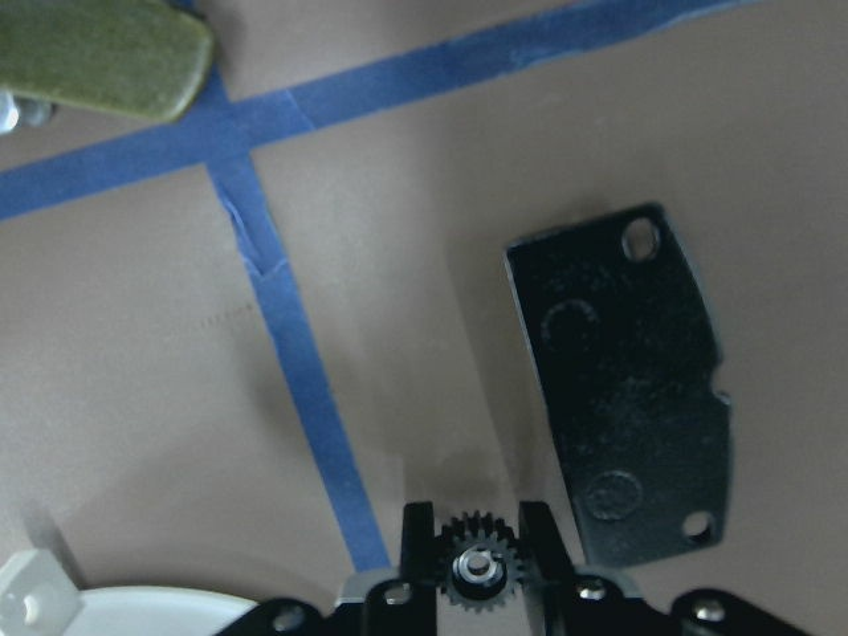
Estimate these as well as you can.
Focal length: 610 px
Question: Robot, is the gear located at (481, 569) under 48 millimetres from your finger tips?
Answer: Yes

